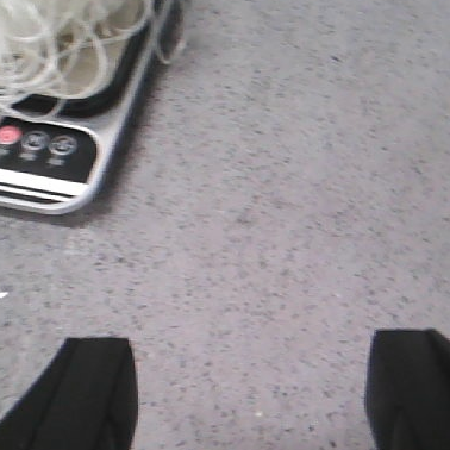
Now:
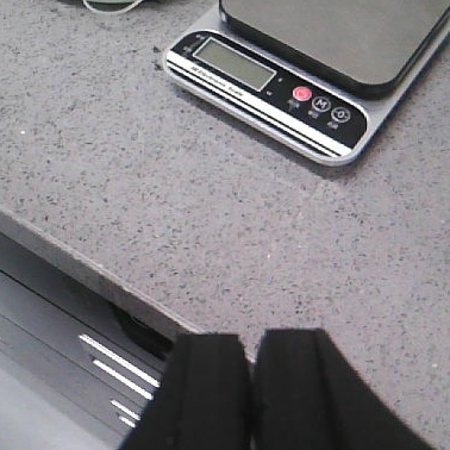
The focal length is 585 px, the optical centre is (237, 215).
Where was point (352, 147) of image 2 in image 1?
[87, 179]
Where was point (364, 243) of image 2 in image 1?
[141, 290]
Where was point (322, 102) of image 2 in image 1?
[35, 138]
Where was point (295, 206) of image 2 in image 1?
[44, 277]
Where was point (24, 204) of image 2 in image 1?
out of view
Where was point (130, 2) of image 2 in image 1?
out of view
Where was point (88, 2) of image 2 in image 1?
out of view
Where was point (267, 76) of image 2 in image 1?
out of view
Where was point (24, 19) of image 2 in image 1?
out of view
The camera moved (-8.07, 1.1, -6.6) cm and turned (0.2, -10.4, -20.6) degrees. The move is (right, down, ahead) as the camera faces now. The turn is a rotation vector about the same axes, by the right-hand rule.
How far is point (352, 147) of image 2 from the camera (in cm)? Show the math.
Same point in image 1: (87, 179)
Lens distortion: small
Without the rotation = (87, 179) rotated by (-0.2, 10.4, 20.6) degrees = (215, 151)
Shift in x = 215 − 352 = -137 px
Pixels from centre = 215 − 237 = -22 px
Depth = (focal length × move right − pixels from centre × move ahead) ÷ shift = (585 × (-8.07) − (-22) × (-6.6)) ÷ (-137) = (-4720.95 − 145.2) ÷ (-137) = -4866.15 ÷ (-137) = 35.5 cm
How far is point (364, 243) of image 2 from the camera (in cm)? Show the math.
Same point in image 1: (141, 290)
Lens distortion: small
Without the rotation = (141, 290) rotated by (-0.2, 10.4, 20.6) degrees = (226, 272)
Shift in x = 226 − 364 = -138 px
Pixels from centre = 226 − 237 = -11 px
Depth = (focal length × move right − pixels from centre × move ahead) ÷ shift = (585 × (-8.07) − (-11) × (-6.6)) ÷ (-138) = (-4720.95 − 72.6) ÷ (-138) = -4793.55 ÷ (-138) = 34.7 cm
